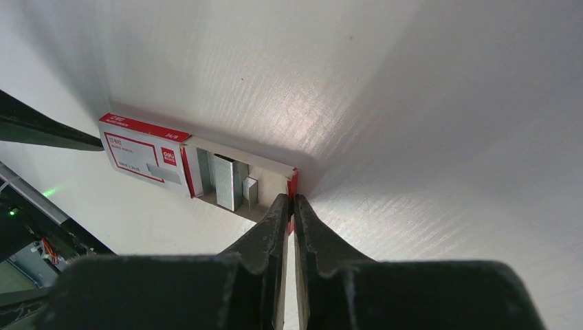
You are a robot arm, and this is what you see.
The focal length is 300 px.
Distance of the spot at (293, 199) from the lens? (Unit: cm) Tell me briefly. Looks like 13.7 cm.
How much distance separates the camera from the spot at (555, 34)? (Unit: cm) Tell me briefly. Close to 7.8 cm.
depth of the spot at (84, 65)
(Unit: cm) Tell me briefly. I'd estimate 17.7 cm.
Hey, which is nearer the camera, the spot at (172, 151) or the spot at (527, 36)? Tell me briefly. The spot at (527, 36) is the nearer one.
How far off is the spot at (311, 155) from whoever took this picture? (Unit: cm) Tell me briefly. It's roughly 13.6 cm from the lens.
Estimate how far from the lens the spot at (160, 82) is. (Unit: cm) Tell me briefly. Approximately 15.5 cm.
